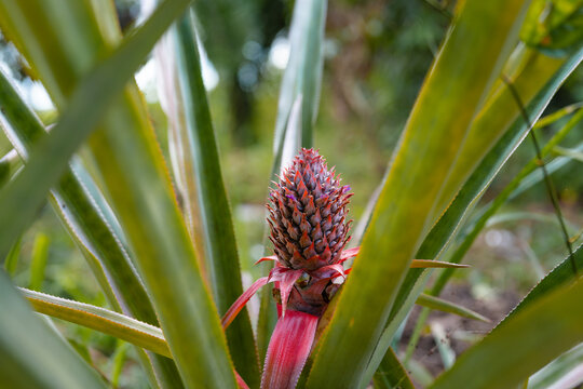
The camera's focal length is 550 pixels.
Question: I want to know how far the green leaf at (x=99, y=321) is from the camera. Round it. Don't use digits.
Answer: Thirty-five centimetres

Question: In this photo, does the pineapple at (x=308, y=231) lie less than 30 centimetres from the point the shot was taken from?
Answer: No

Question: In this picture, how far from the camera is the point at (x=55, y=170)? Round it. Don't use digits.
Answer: Twenty-two centimetres

